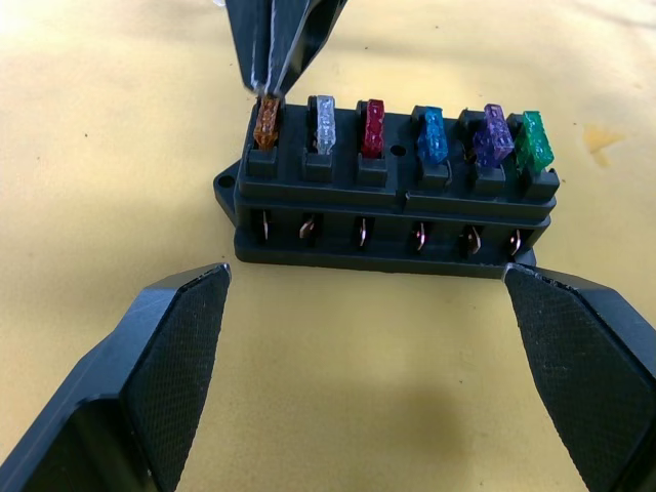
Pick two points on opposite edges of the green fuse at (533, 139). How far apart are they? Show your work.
Physical size ≈ 2.0 cm
Edge pixels: (532, 110), (535, 174)
Size in the image = √((535 − 532)² + (174 − 110)²) = 64 px
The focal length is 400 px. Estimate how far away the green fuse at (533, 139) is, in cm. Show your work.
Distance from the camera = focal length × physical size ÷ size in the image = 400 × 2.0 ÷ 64 = 12.5 cm
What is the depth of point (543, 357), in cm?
8.5
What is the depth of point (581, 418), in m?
0.071
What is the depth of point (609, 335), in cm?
6.6
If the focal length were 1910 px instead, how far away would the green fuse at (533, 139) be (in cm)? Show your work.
Distance from the camera = focal length × physical size ÷ size in the image = 1910 × 2.0 ÷ 64 = 59.7 cm
